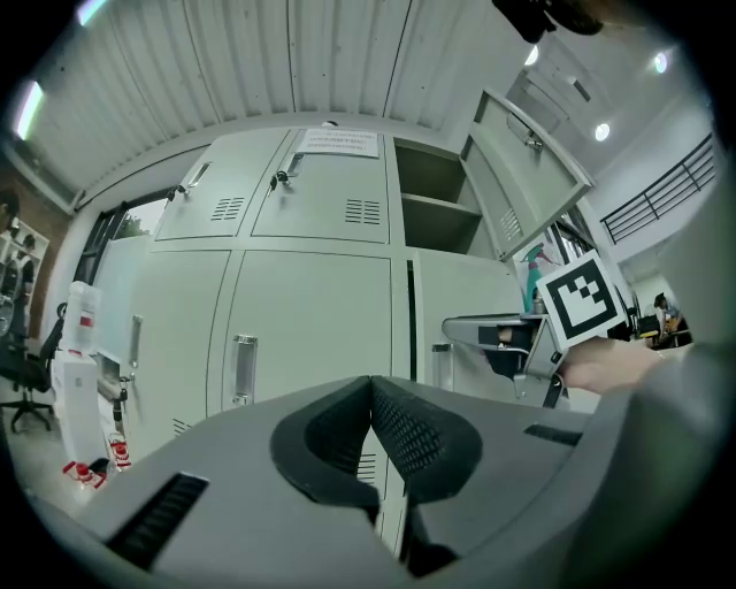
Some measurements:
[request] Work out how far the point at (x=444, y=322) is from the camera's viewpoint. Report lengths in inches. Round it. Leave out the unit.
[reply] 9
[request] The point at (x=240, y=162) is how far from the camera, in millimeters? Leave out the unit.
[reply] 347
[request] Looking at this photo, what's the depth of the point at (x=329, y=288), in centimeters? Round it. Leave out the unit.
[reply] 28
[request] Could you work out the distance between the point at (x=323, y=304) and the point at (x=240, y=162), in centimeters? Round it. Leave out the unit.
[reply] 47
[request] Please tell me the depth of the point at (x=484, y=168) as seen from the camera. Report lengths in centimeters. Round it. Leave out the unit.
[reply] 39
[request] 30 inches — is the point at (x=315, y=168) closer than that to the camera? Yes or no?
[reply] yes
